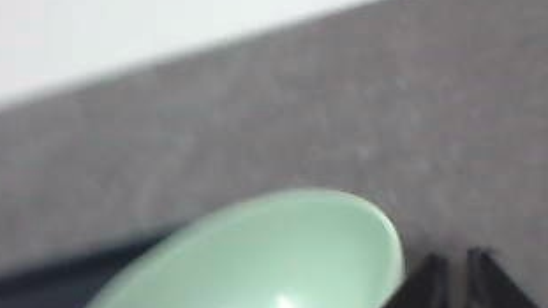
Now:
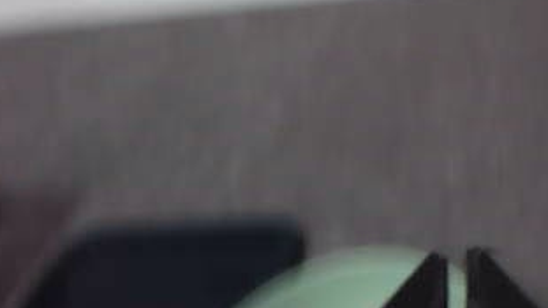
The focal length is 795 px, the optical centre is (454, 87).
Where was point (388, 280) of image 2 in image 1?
[289, 232]
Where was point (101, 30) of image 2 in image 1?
[11, 115]
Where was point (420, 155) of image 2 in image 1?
[331, 146]
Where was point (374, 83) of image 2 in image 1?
[285, 99]
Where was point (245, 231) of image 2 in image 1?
[151, 242]
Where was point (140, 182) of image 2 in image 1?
[44, 228]
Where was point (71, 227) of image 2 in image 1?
out of view
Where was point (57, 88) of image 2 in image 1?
out of view
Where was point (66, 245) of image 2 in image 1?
out of view
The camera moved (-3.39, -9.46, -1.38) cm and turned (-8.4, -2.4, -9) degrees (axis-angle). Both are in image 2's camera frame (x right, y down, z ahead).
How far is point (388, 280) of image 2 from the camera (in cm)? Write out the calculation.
Same point in image 1: (289, 232)
Lens distortion: small
Without the rotation = (289, 232) rotated by (8.4, 2.4, 9) degrees = (314, 89)
Disparity in y = 89 - 280 = -191 px
Pixels from centre = 89 - 87 = 2 px
Depth = (focal length * move down - pixels from centre * move ahead) / disparity = (795 * (-9.46) - 2 * (-1.38)) / (-191) = (-7520.7 - (-2.76)) / (-191) = -7517.94 / (-191) = 39.4 cm
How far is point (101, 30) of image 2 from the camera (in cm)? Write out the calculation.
Same point in image 1: (11, 115)
Lens distortion: small
Without the rotation = (11, 115) rotated by (8.4, 2.4, 9) degrees = (59, -67)
Disparity in y = -67 - 30 = -97 px
Pixels from centre = -67 - 87 = -154 px
Depth = (focal length * move down - pixels from centre * move ahead) / disparity = (795 * (-9.46) - (-154) * (-1.38)) / (-97) = (-7520.7 - 212.52) / (-97) = -7733.22 / (-97) = 79.7 cm
